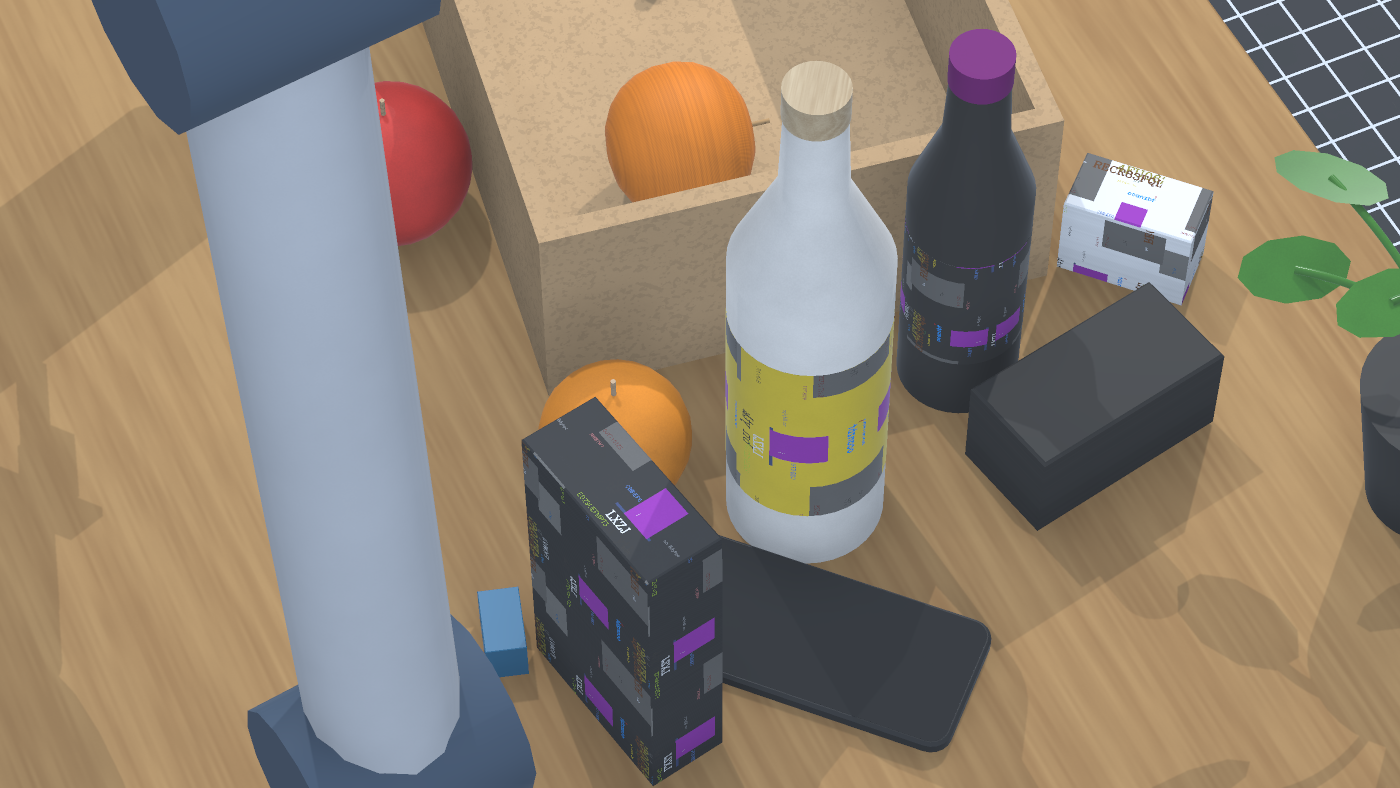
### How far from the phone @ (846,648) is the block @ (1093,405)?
About 0.5 feet.

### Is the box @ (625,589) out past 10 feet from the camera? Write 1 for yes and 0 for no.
0

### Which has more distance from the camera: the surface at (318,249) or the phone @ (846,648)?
Probably the phone @ (846,648).

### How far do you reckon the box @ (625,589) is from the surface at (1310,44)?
Close to 4.4 feet.

